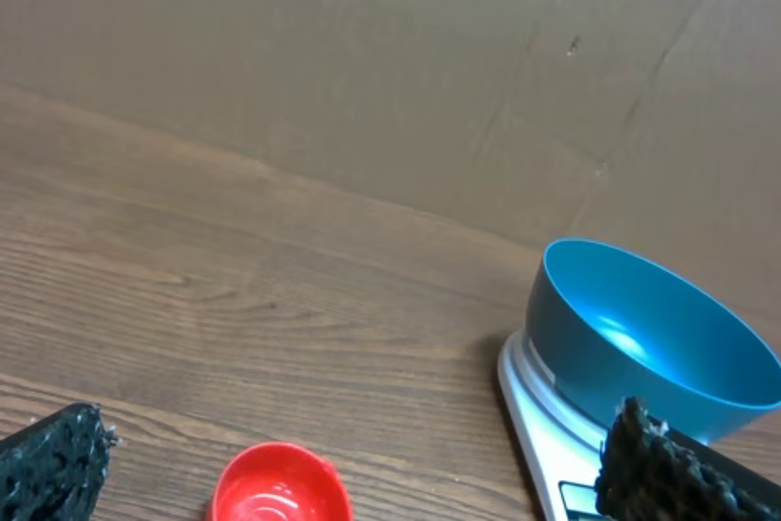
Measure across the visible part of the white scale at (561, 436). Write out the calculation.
Real span ≈ 5.1 cm
Edges: (522, 451), (597, 425)
Apparent span = sqrt((597 - 522)^2 + (451 - 425)^2) = 79 px
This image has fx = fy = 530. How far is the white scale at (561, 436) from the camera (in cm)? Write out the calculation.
Depth = focal length * real span / apparent span = 530 * 5.1 / 79 = 34.2 cm
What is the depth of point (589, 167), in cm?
61.6
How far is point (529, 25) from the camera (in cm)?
53.8
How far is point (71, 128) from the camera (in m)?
0.52
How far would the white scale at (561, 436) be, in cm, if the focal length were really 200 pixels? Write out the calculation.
Depth = focal length * real span / apparent span = 200 * 5.1 / 79 = 12.9 cm
